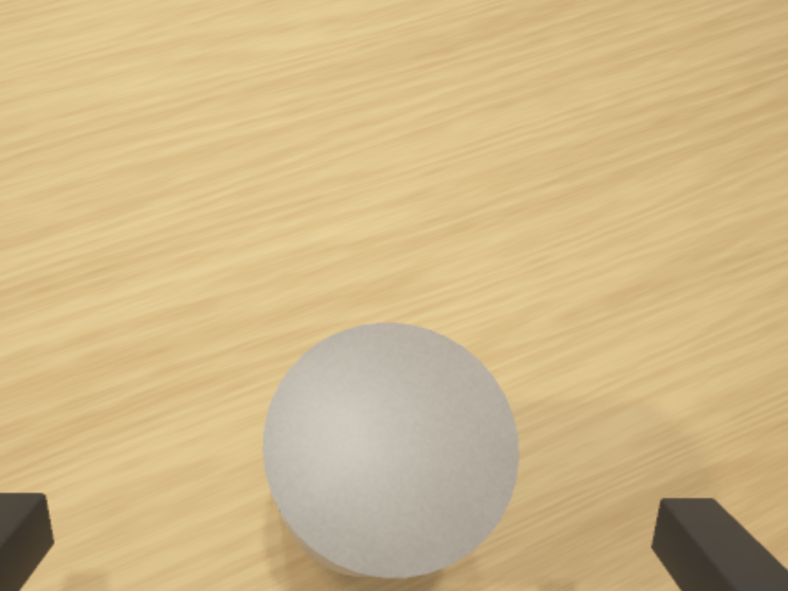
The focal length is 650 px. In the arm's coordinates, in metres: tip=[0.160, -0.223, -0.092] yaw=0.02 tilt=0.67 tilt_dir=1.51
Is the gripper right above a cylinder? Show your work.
Cylinder: at (390, 451)
Where the gripper would land if lowered straight down: (354, 522)
Offset right in the image: about 0.006 m
Offset up in the image: about 0.013 m
Image right, in the arm's axes = (cos(yaw), sin(yaw)) = (cos(0.02), sin(0.02)) = (1.000, 0.020)
Image up, in the arm's axes = (-sin(yaw), cos(yaw)) = (-0.020, 1.000)
Move = offset right * image right + offset up * image up = 0.006 * (1.000, 0.020) + 0.013 * (-0.020, 1.000) = (0.006, 0.013) m
New position = tip + move = (0.160, -0.223) + (0.006, 0.013) = (0.166, -0.210) m
Distance to move = sqrt(0.006^2 + 0.013^2) = 0.014 m
Lined up (within 0.02 m)? 0.014 < 0.02, so yes
